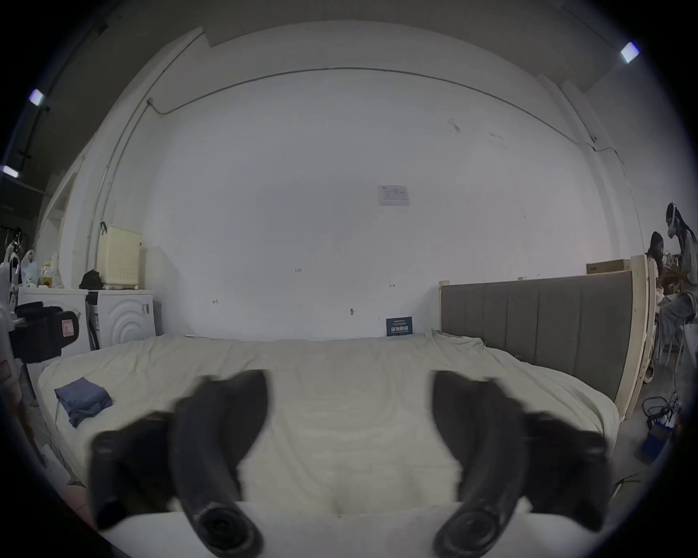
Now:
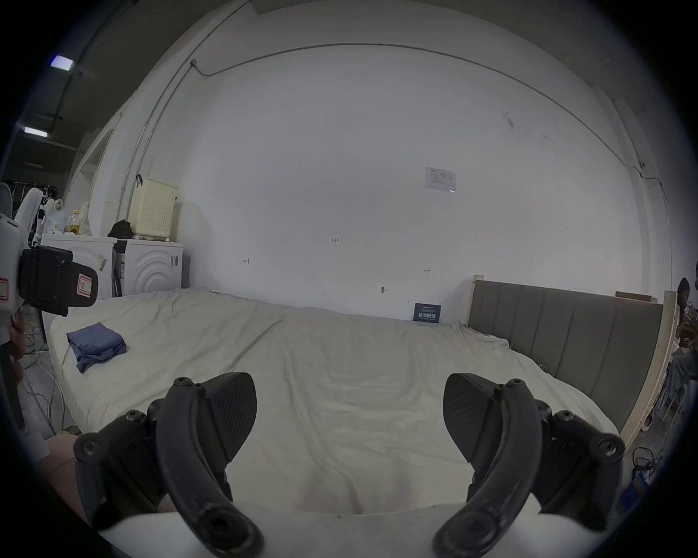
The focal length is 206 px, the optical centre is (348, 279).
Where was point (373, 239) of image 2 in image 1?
[335, 264]
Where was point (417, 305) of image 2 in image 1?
[388, 321]
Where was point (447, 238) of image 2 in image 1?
[407, 251]
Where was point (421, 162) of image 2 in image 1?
[373, 181]
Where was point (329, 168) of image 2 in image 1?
[284, 199]
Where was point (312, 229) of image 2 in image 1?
[275, 262]
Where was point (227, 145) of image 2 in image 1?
[185, 186]
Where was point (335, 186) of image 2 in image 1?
[291, 217]
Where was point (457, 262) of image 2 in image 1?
[421, 272]
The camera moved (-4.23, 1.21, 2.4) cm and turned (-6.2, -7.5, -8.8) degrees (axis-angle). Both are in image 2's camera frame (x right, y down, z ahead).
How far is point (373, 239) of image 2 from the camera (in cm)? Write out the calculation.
Same point in image 1: (335, 264)
Lens distortion: small
With the camera's turn undone = (335, 264) rotated by (6.2, 7.5, 8.8) degrees = (366, 242)
Parallax in x = 366 - 373 = -7 px, too small to triangulate
Depth ≈ 129.2 cm
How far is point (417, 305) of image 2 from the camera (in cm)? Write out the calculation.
Same point in image 1: (388, 321)
Lens distortion: small
With the camera's turn undone = (388, 321) rotated by (6.2, 7.5, 8.8) degrees = (410, 307)
Parallax in x = 410 - 417 = -7 px, too small to triangulate
Depth ≈ 128.0 cm
